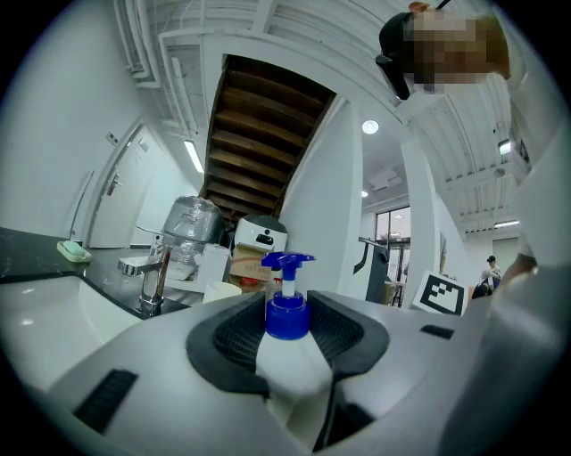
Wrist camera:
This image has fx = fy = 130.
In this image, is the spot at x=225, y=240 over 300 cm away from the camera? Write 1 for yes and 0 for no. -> 0
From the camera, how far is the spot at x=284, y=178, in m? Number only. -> 1.903
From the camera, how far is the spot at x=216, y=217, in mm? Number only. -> 1330
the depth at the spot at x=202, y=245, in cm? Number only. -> 118.4
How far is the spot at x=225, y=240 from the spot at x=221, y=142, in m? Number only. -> 1.407
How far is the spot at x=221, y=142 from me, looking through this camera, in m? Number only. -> 1.518
